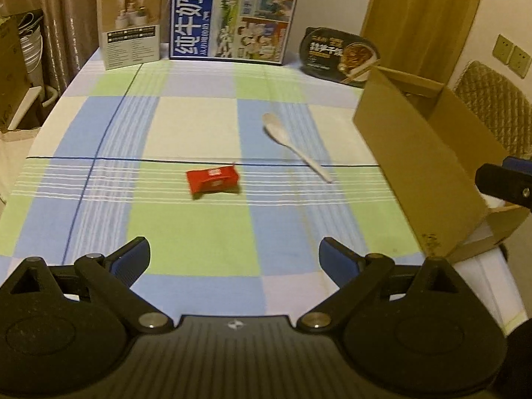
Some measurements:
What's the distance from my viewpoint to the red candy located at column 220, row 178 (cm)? 34.5
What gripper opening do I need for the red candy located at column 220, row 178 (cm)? 2.9
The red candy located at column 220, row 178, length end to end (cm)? 6.3
